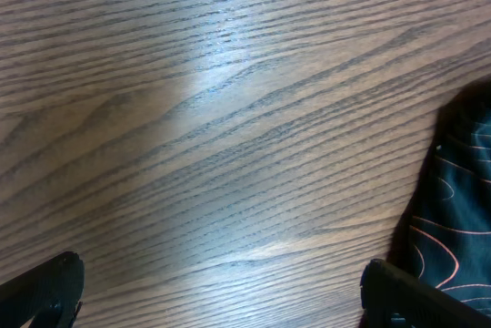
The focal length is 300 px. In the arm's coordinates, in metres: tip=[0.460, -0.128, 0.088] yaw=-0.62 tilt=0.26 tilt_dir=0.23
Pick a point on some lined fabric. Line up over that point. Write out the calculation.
Lined fabric: pixel (463, 218)
Spot straight below the gripper: (197, 179)
Error right in the image ≈ 0.191 m
Error up in the image ≈ -0.033 m
Image right, in the arm's axes = (cos(yaw), sin(yaw)) = (cos(-0.62), sin(-0.62)) = (0.814, -0.581)
Image up, in the arm's axes = (-sin(yaw), cos(yaw)) = (0.581, 0.814)
Move = error right · image right + error up · image up = 0.191 · (0.814, -0.581) + (-0.033) · (0.581, 0.814) = (0.136, -0.138) m
Goal = tip + move = (0.460, -0.128) + (0.136, -0.138) = (0.596, -0.266) m
Length of the move = √(0.136² + (-0.138)²) = 0.194 m
Lined up to begin with (within 0.02 m)? 0.194 ≥ 0.02, so no
